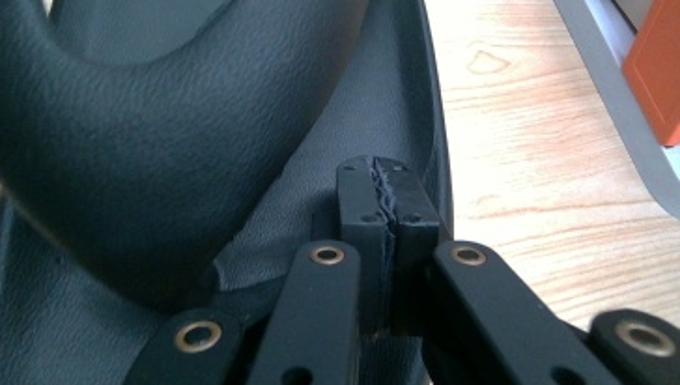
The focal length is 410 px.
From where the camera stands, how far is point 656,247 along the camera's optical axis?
0.156m

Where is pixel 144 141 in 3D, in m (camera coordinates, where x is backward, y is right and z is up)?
(-0.061, -0.030, 0.008)

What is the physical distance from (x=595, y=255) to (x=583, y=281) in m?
0.012

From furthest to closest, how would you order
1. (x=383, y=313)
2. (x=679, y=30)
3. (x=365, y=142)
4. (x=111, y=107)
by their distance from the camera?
1. (x=679, y=30)
2. (x=365, y=142)
3. (x=383, y=313)
4. (x=111, y=107)

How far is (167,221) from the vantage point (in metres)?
0.067

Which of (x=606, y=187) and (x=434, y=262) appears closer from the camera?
(x=434, y=262)

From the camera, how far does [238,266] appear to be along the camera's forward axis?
98mm

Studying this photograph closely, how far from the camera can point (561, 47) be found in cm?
18.1

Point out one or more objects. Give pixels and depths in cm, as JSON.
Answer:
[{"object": "black leathery sandal", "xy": [169, 131], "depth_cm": 6.2}]

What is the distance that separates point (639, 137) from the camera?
6.47 inches

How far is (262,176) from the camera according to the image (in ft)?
0.227

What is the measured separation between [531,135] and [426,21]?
0.059m

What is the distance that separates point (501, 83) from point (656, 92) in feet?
0.187

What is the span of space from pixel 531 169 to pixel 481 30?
6.3 centimetres

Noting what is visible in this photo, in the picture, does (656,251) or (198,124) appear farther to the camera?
(656,251)

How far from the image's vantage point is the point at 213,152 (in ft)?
0.213

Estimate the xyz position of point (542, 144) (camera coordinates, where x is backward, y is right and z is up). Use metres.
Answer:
(-0.158, 0.078, 0.018)

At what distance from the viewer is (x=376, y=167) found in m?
0.105
